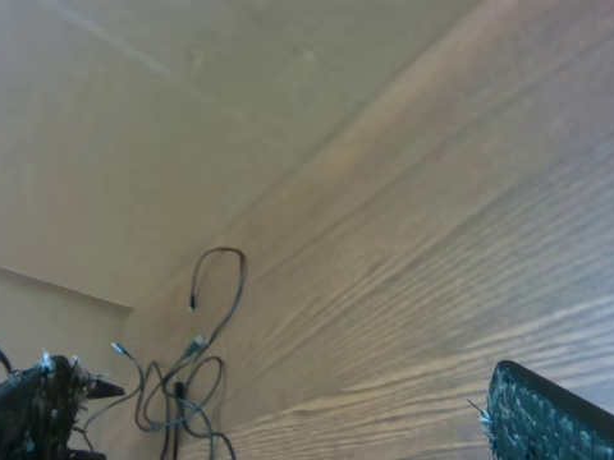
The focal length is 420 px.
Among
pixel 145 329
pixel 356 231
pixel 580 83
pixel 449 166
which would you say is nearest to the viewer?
pixel 580 83

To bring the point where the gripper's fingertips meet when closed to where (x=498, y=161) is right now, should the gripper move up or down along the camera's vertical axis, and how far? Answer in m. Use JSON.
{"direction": "up", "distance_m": 0.099}

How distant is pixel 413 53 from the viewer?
54.7 cm

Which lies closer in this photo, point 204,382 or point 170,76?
point 170,76

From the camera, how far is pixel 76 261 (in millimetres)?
896

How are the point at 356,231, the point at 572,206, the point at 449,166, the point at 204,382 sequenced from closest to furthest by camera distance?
the point at 572,206 → the point at 449,166 → the point at 356,231 → the point at 204,382

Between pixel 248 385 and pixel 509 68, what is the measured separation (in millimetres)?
497

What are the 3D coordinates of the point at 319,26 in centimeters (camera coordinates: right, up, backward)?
(1.5, 25.4, -51.3)

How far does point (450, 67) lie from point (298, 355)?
393 millimetres

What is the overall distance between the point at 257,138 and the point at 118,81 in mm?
213

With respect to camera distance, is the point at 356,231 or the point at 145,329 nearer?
the point at 356,231

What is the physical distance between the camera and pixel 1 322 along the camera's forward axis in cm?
91.4

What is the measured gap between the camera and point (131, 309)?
1.083 meters

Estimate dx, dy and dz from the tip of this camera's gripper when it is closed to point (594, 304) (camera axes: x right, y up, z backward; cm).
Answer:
(20.5, -1.8, -20.1)

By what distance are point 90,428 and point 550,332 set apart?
104.4cm

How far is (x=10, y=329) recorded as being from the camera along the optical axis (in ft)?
3.023

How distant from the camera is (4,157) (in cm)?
65.7

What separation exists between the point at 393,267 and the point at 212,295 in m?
0.412

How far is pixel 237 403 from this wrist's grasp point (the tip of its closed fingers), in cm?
53.3

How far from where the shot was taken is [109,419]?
36.63 inches

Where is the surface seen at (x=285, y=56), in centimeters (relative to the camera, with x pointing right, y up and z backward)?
(-2.8, 22.8, -54.3)

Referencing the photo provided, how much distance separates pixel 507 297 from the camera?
0.345m

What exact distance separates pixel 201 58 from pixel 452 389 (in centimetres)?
48.2

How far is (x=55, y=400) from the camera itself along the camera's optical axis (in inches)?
3.27

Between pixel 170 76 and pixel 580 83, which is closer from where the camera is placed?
pixel 580 83

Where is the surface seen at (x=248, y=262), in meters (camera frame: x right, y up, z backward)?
(-0.099, -0.055, -0.698)

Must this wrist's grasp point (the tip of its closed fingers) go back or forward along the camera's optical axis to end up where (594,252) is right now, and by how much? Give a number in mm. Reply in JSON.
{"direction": "forward", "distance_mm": 213}
